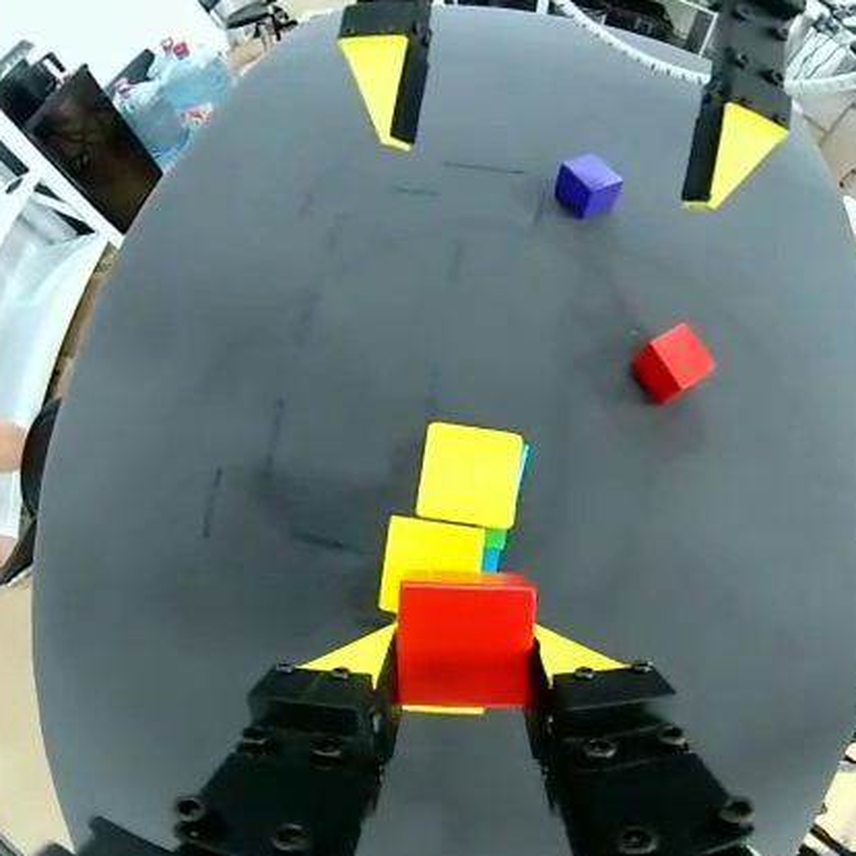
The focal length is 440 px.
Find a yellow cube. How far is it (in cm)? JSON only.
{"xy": [471, 463], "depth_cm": 13.8}
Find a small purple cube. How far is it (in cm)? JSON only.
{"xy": [590, 184], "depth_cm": 22.2}
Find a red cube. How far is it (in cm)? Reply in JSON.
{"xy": [673, 364], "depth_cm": 20.4}
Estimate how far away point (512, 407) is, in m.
0.233
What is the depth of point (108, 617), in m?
0.212
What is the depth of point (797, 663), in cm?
20.8
